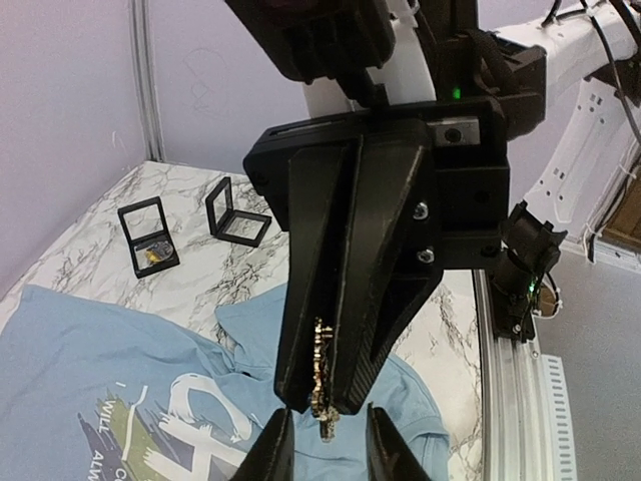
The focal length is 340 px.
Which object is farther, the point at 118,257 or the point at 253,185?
the point at 118,257

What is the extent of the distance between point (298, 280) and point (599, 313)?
623 mm

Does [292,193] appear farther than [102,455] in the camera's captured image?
No

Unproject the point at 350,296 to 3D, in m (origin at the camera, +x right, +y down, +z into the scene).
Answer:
(0.006, 0.012, 0.083)

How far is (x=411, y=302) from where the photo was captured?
0.374ft

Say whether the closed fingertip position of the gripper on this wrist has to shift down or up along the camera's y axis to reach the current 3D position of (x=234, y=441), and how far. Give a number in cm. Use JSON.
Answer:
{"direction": "down", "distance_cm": 13.7}

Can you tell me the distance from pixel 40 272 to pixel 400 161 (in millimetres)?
586

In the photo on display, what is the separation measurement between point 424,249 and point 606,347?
0.54 meters

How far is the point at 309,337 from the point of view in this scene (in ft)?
0.28

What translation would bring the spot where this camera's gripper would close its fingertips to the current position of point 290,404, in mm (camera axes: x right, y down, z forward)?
(-10, -13, -14)

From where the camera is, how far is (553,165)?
38.1cm

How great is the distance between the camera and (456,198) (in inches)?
4.71

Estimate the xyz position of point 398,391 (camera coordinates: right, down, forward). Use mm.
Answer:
(78, 158, 341)

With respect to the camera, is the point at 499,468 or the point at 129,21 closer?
the point at 499,468

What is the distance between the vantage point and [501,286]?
1.517ft

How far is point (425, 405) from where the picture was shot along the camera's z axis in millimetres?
321

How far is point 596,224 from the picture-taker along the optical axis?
0.56m

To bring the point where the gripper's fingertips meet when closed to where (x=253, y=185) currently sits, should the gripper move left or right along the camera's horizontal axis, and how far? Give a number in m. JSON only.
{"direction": "left", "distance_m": 0.030}

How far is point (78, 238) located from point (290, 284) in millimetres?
572

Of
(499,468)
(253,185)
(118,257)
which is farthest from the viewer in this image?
(118,257)

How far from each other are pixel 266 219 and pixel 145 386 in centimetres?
31.8

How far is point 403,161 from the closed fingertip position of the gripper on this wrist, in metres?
0.08

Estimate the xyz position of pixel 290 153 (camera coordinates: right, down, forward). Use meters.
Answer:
(-0.013, -0.033, 0.118)

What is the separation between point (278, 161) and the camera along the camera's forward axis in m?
0.12

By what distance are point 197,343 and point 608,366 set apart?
1.951 ft

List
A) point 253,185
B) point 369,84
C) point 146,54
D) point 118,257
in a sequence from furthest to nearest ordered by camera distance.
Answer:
point 146,54, point 118,257, point 253,185, point 369,84

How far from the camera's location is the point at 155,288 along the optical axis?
0.42 m
